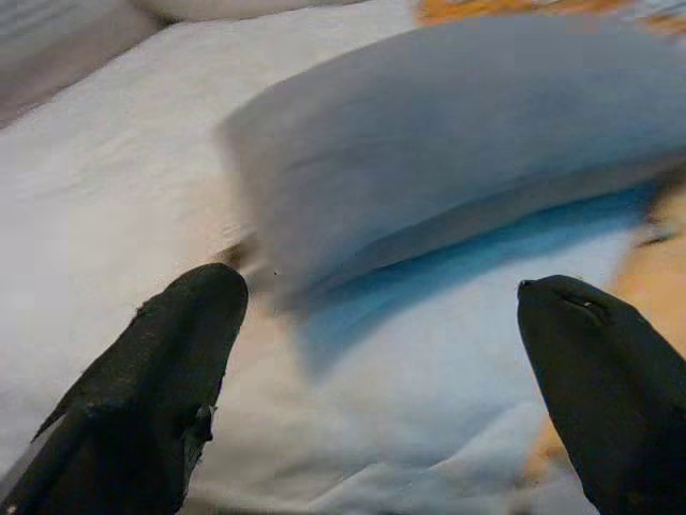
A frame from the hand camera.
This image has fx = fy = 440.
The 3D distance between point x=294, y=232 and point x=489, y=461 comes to 20.6 centimeters.
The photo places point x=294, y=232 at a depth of 27.3 centimeters.
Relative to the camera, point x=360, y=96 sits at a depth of 28.8 centimeters.
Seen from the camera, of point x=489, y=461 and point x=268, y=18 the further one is point x=268, y=18.
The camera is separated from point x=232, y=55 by 86.4 centimeters.
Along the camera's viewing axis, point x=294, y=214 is 27.5 centimeters out.
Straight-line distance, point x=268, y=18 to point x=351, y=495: 102.6 centimeters.
